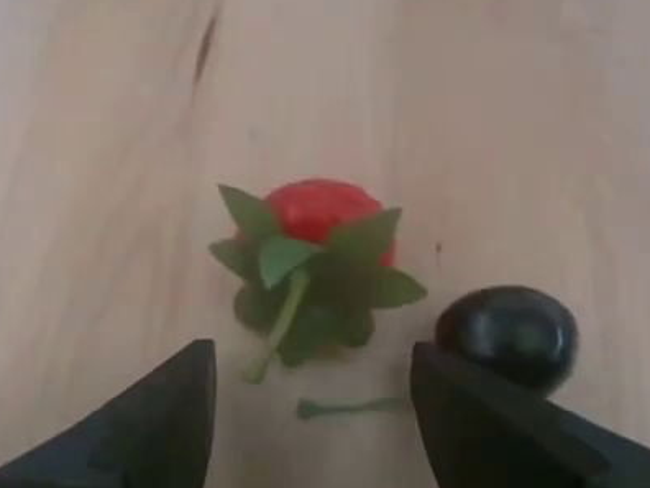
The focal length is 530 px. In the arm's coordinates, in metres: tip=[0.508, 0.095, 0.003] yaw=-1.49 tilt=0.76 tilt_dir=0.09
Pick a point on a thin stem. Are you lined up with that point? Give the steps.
Thin stem: pixel (255, 373)
Going straight down, the gripper lands at: (316, 380)
Offset right in the image ≈ -0.013 m
Offset up in the image ≈ 0.000 m
Image right, in the arm's axes = (cos(yaw), sin(yaw)) = (cos(-1.49), sin(-1.49)) = (0.081, -0.997)
Image up, in the arm's axes = (-sin(yaw), cos(yaw)) = (0.997, 0.081)
Move = offset right × image right + offset up × image up = -0.013 × (0.081, -0.997) + 0.000 × (0.997, 0.081) = (-0.001, 0.013) m
New position = tip + move = (0.508, 0.095) + (-0.001, 0.013) = (0.507, 0.108) m
Distance to move = √((-0.001)² + 0.013²) = 0.013 m
Lined up (within 0.02 m)? 0.013 < 0.02, so yes
